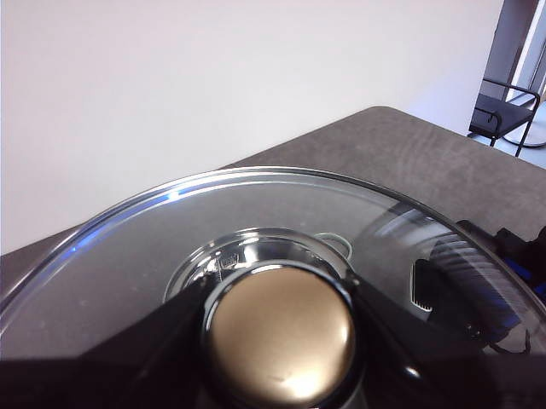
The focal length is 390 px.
Q1. Quick one: depth of the black chair at (513, 107)?
A1. approx. 199.7 centimetres

Q2. Not the pixel distance, the real one: how far is point (386, 77) from point (113, 157)?
A2. approx. 84.2 centimetres

Q3. From this vantage point, how far off is point (372, 16)?
A3. approx. 103.9 centimetres

Q4. Work out how far point (386, 77) is from the camera's viewpoint.
A4. approx. 120.4 centimetres

Q5. Find the difference in distance from the camera, point (160, 154) versus point (450, 355).
A5. approx. 77.1 centimetres

Q6. Estimate how far from the lens point (180, 322) is.
A6. approx. 9.5 centimetres

Q7. camera to point (113, 157) longer than camera to point (409, 80)?
A7. no

